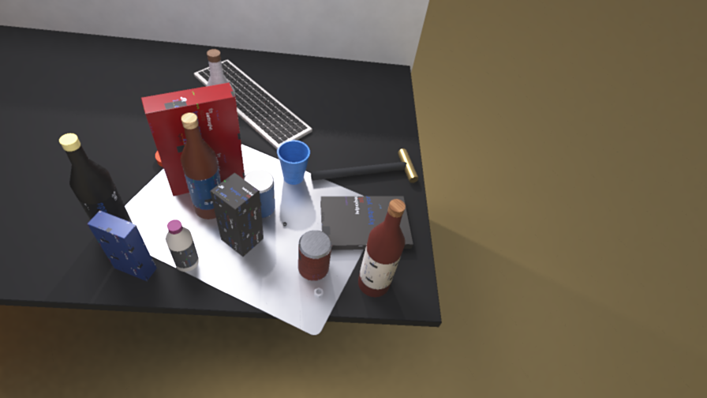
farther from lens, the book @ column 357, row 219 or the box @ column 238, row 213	book
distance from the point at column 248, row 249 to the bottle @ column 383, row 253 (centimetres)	35.5
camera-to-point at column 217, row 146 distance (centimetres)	108.1
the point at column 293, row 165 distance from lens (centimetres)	113.8
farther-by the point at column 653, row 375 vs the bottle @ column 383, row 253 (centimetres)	92.1
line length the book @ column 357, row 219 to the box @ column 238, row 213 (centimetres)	32.7
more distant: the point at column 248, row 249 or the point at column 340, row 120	point at column 340, row 120
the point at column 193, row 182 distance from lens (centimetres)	100.7
